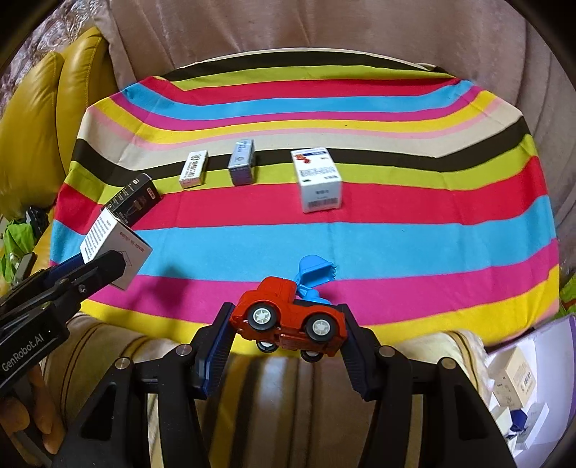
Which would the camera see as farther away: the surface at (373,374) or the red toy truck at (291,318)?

That's the red toy truck at (291,318).

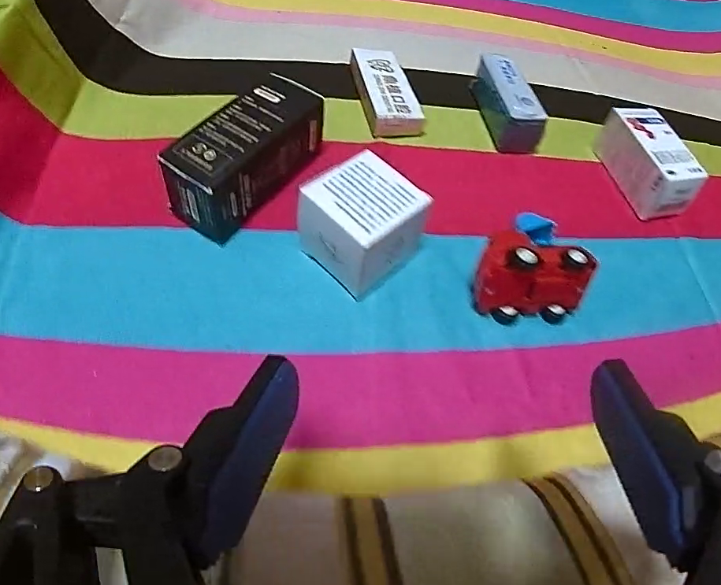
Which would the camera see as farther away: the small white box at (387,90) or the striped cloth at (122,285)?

That's the small white box.

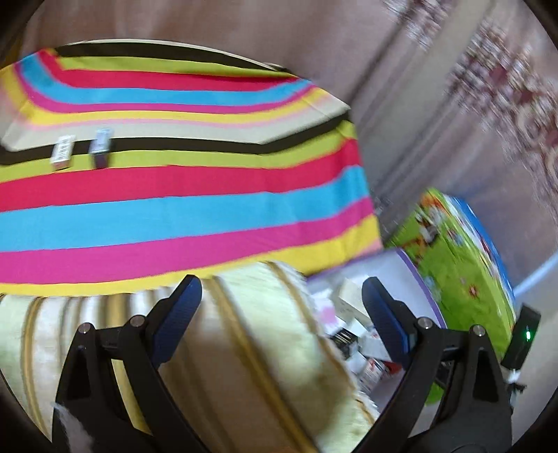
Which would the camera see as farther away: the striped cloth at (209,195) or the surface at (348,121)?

That's the surface at (348,121).

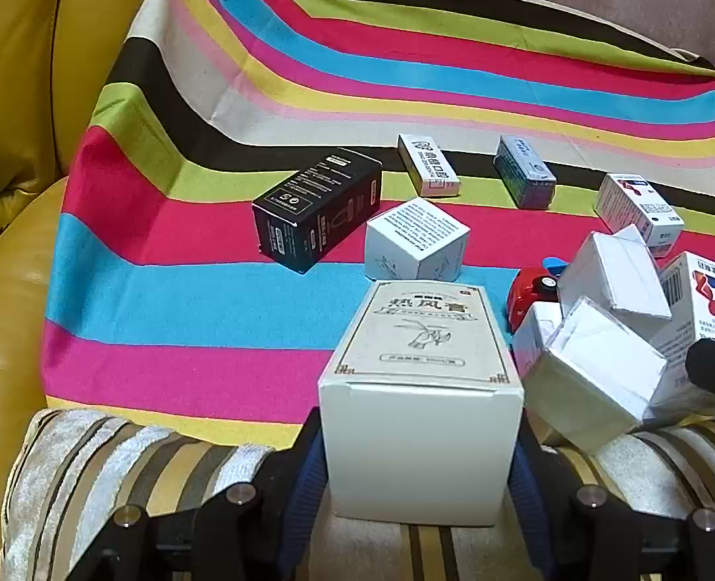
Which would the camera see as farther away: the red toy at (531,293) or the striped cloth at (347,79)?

That's the striped cloth.

